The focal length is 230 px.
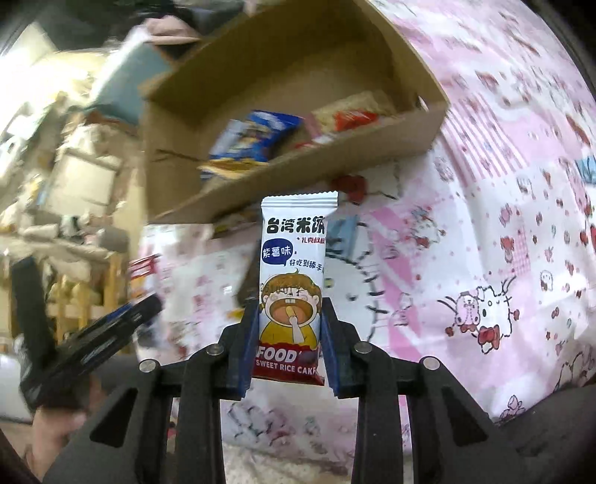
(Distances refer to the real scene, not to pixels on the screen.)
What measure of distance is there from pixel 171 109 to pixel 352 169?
0.852 feet

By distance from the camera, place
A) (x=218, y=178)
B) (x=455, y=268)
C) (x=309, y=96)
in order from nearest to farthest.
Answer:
(x=455, y=268)
(x=309, y=96)
(x=218, y=178)

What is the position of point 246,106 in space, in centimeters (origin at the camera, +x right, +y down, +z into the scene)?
(-5.6, -18.9, 26.2)

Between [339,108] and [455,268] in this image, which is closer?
[455,268]

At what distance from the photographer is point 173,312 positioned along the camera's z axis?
0.948 ft

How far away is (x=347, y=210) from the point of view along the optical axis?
20.7 centimetres

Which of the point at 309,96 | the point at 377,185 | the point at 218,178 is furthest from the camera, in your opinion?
the point at 218,178

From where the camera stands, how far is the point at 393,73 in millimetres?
156

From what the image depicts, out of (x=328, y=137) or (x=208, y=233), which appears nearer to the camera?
(x=328, y=137)

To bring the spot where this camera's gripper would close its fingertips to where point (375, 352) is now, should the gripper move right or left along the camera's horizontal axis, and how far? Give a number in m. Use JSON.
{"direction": "right", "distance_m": 0.030}

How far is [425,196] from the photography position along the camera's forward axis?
0.172 metres

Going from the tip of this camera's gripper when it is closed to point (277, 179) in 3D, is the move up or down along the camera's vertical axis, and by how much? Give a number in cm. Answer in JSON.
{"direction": "up", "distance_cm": 9.1}

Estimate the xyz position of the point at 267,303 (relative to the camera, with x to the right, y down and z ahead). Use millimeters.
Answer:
(-10, 27, 109)

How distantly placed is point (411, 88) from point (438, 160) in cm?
7.2

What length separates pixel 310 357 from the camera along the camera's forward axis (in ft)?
0.321

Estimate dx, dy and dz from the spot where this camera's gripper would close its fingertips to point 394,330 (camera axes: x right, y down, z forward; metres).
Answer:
(0.083, 0.029, 0.031)

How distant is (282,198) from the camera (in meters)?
0.120

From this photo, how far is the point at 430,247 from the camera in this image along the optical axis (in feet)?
0.525

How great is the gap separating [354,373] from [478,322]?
13.7cm

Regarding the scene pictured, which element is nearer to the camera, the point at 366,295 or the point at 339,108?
the point at 366,295

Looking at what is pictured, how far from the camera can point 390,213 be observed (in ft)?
0.611

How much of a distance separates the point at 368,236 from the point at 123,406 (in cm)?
20.0

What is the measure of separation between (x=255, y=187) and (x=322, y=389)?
0.184 meters

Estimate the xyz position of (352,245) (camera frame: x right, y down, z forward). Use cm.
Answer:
(5.7, -0.2, 19.7)

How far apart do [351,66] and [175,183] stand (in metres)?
0.256

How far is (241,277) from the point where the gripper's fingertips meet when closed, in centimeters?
12.8

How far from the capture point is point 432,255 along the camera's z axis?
0.158 m
